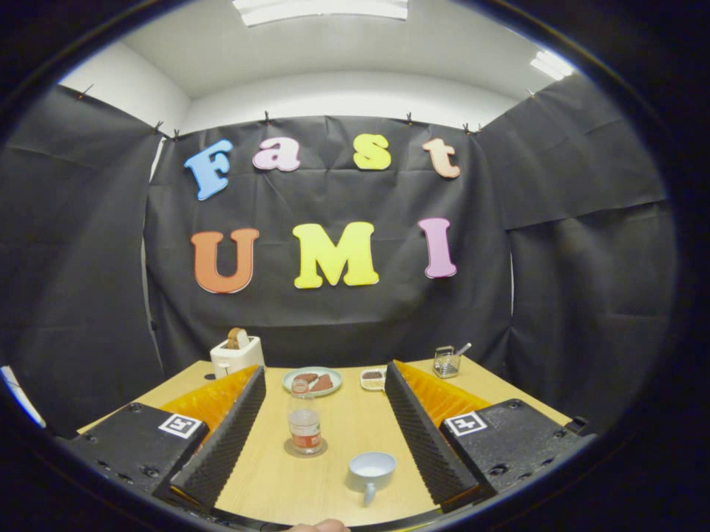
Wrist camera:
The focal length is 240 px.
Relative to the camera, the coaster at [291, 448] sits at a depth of 34.2 centimeters.
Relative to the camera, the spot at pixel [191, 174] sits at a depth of 95.2 centimeters.
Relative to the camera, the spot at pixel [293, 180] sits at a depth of 100.9 centimeters.
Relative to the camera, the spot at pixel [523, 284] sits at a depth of 99.5 centimeters.
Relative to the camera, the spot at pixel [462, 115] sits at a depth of 126.3 centimeters.
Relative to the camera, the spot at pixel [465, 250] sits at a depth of 108.6 centimeters.
